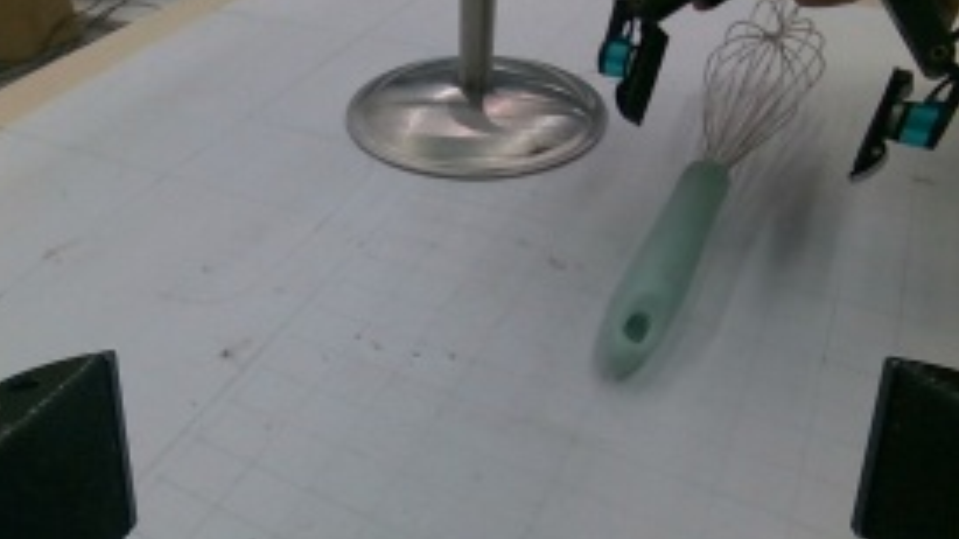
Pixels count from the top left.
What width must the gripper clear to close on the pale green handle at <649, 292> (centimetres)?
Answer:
Around 2.3 cm across.
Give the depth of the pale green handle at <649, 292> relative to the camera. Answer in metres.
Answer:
0.288 m from the camera.
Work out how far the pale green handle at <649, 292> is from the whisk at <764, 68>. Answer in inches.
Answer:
10.9 in or so.
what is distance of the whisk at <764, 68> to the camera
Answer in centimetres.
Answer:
Estimated at 47.7 cm.
